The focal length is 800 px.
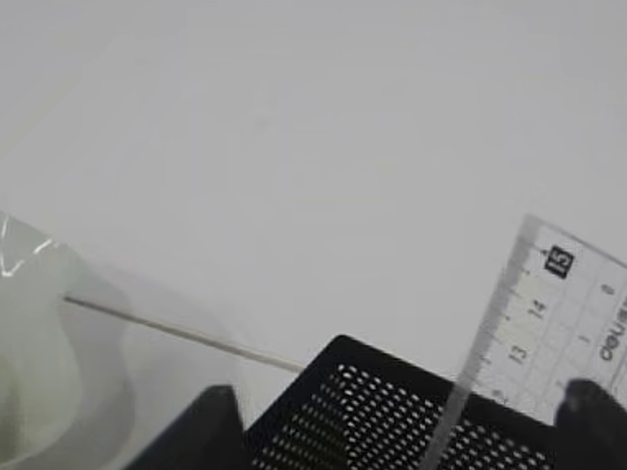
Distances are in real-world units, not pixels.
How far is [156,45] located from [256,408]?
348 millimetres

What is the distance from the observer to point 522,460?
161 mm

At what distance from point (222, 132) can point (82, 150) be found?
0.08m

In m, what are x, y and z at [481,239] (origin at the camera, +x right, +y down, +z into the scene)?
(0.079, 0.002, 0.375)

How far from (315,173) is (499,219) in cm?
10.4

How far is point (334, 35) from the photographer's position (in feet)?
1.88

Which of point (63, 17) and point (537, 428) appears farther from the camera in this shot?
point (63, 17)

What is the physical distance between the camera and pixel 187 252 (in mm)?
389

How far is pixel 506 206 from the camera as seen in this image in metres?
0.40

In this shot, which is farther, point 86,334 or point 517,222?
point 517,222

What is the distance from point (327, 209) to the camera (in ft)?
1.33

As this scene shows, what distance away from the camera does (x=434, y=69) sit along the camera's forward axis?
0.52 meters

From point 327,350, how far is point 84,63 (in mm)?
442

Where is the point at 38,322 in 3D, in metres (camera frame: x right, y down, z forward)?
(-0.092, 0.030, 0.286)

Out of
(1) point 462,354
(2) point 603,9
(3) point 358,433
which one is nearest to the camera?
(3) point 358,433

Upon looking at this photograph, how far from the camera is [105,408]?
12.47 inches

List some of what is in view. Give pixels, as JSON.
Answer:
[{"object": "ruler", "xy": [530, 350]}]

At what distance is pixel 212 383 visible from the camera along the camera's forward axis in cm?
32.0
